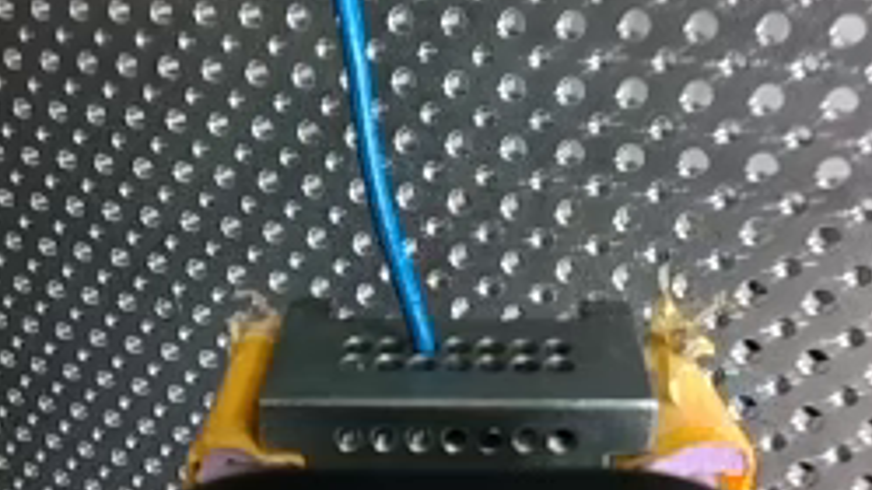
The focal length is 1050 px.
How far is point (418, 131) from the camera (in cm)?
35.2
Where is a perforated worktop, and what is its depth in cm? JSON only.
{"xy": [849, 131], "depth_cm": 29.4}
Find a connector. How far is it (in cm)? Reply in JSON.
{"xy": [450, 425], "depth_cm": 11.4}
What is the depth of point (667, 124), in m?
0.315
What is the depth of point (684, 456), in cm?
11.5
